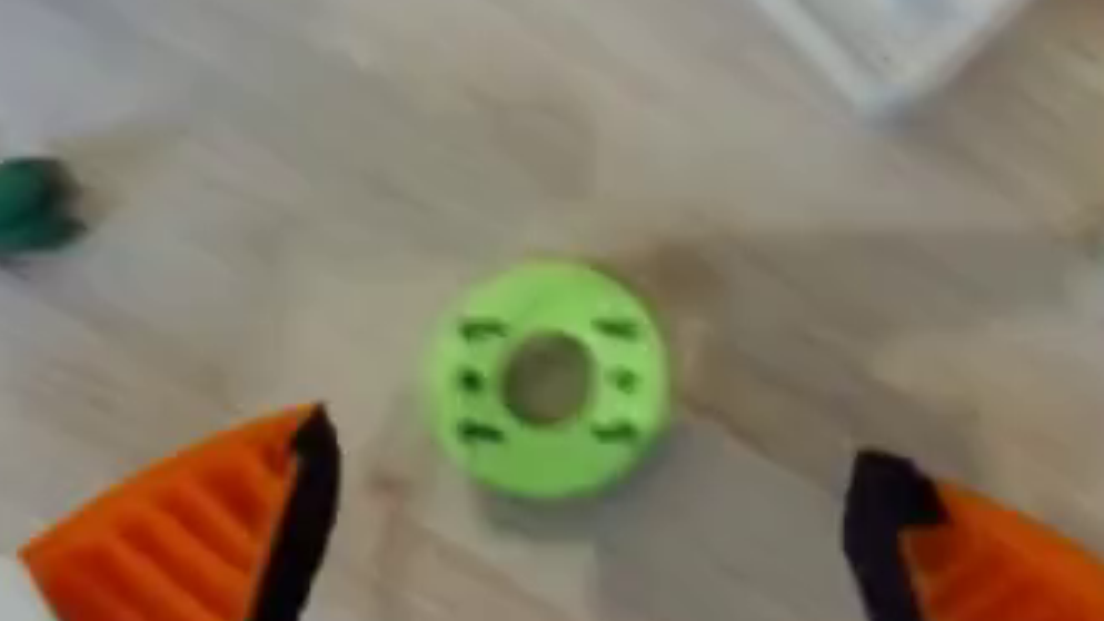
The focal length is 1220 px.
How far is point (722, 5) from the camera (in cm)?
45.8
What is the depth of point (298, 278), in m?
0.467
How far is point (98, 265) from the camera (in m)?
0.467
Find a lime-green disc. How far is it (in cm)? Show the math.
Position in the image: (548, 375)
Edges: (428, 378), (665, 378)
Span in pixels = 665 - 428 = 237 px
True span ~ 8.7 cm
Distance from the camera = focal length * true span / span in pixels = 1220 * 8.7 / 237 = 44.8 cm
